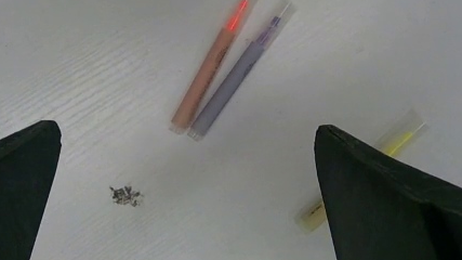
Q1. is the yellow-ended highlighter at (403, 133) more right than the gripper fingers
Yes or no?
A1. Yes.

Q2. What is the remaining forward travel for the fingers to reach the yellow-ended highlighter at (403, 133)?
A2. About 8.7 cm.

